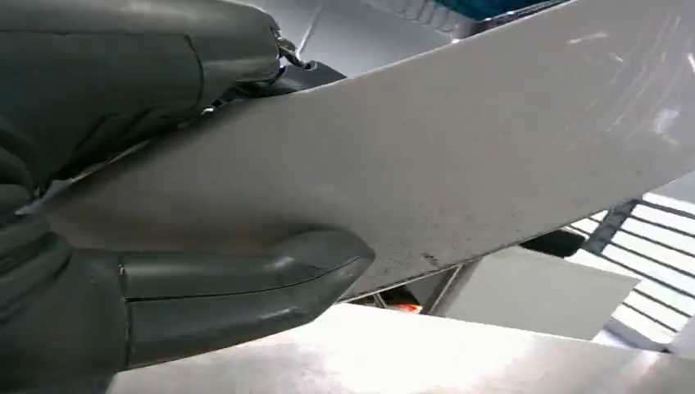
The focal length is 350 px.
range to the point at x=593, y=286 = 39.4 centimeters.
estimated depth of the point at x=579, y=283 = 38.9 centimeters.
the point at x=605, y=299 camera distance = 40.4 centimeters.
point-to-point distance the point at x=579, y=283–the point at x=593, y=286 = 2.0 centimeters.
